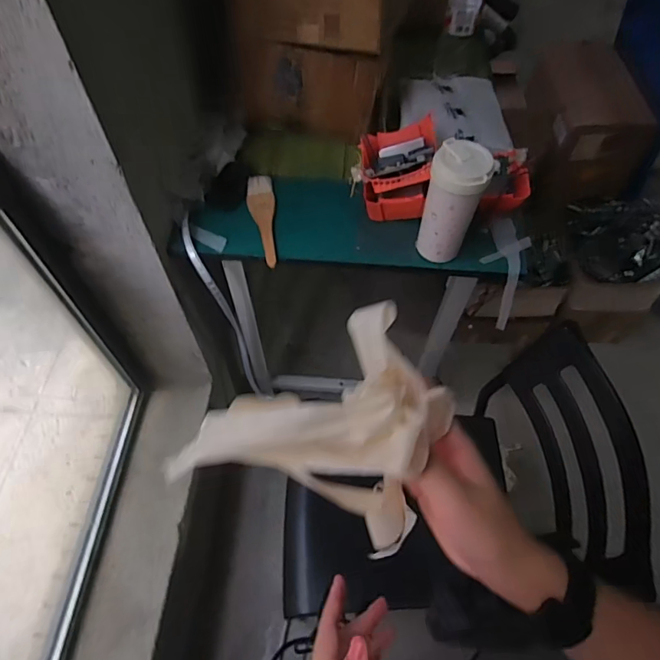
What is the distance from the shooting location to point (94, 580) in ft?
2.904

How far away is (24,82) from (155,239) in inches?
10.08

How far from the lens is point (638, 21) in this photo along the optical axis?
138.3cm

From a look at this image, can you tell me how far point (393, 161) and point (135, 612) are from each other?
0.928 meters

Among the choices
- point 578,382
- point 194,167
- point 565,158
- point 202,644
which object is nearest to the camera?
point 578,382

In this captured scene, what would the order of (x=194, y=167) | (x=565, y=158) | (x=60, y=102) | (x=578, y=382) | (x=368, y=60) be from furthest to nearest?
(x=565, y=158), (x=194, y=167), (x=368, y=60), (x=578, y=382), (x=60, y=102)

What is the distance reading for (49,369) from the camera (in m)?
0.754

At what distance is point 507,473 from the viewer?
1256 mm

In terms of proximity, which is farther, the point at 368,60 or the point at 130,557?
the point at 130,557

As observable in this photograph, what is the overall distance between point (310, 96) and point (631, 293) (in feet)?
3.413

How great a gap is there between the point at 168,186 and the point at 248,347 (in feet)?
1.455

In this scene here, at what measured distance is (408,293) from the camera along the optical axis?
4.664 feet

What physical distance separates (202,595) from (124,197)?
2.894 feet

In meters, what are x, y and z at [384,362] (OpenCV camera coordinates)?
(0.032, 0.019, 0.273)

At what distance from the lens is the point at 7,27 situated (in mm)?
489

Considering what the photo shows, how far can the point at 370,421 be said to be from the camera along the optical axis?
8.66 inches

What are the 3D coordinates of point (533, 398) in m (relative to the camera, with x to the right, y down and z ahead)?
(0.330, 0.110, 0.760)

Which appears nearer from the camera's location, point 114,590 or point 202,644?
point 114,590

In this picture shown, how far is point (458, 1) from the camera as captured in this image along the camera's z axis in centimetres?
91.1

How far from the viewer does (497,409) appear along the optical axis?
1.373 m

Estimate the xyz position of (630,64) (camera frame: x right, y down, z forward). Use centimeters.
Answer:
(89.8, -79.3, 143.3)

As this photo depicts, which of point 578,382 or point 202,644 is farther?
point 202,644

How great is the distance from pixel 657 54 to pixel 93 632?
189.8 cm
